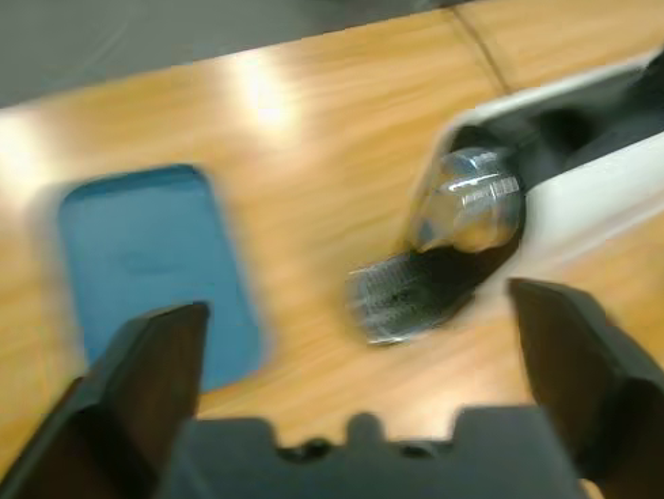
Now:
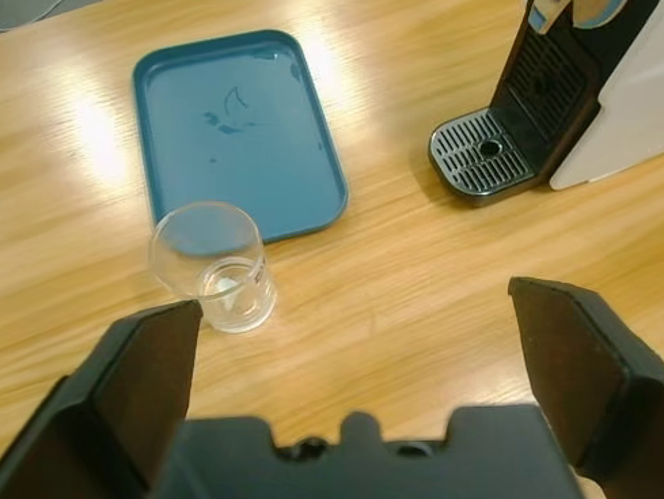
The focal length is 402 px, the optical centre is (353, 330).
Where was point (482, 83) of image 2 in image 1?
[392, 219]
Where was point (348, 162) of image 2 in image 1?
[268, 304]
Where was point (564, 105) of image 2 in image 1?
[457, 287]
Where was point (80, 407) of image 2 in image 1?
on the gripper
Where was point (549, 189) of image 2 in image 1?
[454, 326]
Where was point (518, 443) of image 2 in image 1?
on the gripper
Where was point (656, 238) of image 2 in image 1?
hidden
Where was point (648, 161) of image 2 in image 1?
hidden
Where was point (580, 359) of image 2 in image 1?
on the gripper
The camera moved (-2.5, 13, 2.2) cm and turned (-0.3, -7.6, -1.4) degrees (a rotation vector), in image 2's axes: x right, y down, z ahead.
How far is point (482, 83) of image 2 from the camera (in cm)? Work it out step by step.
Match in image 1: (392, 219)
Lens distortion: small
Corrected for the turn = (392, 219) rotated by (0.3, 7.6, 1.4) degrees = (450, 216)
Shift in y = 216 - 83 = 133 px
Pixels from centre = 216 - 330 = -114 px
Depth = (focal length * move down - pixels from centre * move ahead) / shift = (402 * 13 - (-114) * 2.2) / 133 = (5226 - (-250.8)) / 133 = 5476.8 / 133 = 41.2 cm
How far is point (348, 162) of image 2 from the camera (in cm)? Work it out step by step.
Match in image 1: (268, 304)
Lens distortion: small
Corrected for the turn = (268, 304) rotated by (0.3, 7.6, 1.4) degrees = (323, 301)
Shift in y = 301 - 162 = 139 px
Pixels from centre = 301 - 330 = -29 px
Depth = (focal length * move down - pixels from centre * move ahead) / shift = (402 * 13 - (-29) * 2.2) / 139 = (5226 - (-63.8)) / 139 = 5289.8 / 139 = 38.1 cm
